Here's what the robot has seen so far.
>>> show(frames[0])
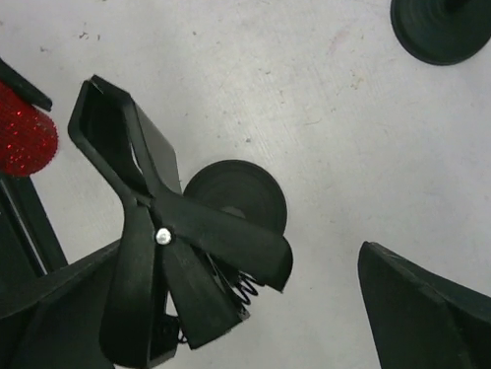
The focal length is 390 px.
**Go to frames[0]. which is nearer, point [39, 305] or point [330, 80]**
Point [39, 305] is closer to the camera.

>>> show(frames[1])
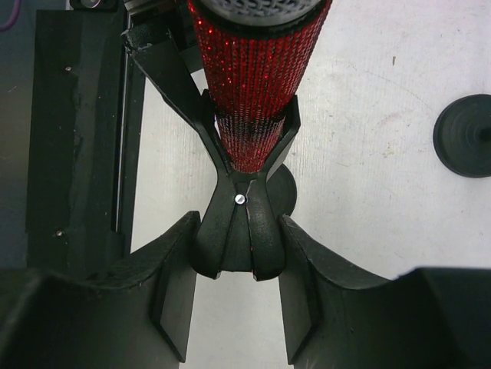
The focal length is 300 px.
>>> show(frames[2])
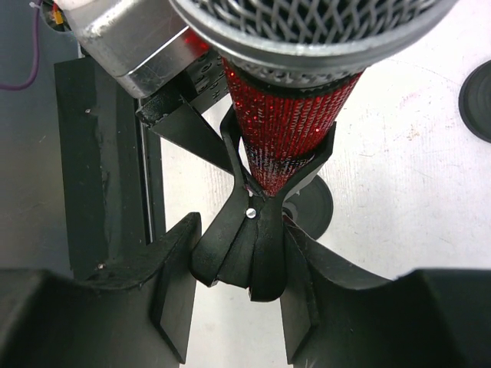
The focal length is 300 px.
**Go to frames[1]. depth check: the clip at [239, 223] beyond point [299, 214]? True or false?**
false

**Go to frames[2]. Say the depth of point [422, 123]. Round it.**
Close to 39 centimetres.

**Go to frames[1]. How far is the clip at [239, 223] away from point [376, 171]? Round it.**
Straight line: 34 centimetres.

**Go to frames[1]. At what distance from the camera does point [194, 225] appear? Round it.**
The depth is 13 centimetres.

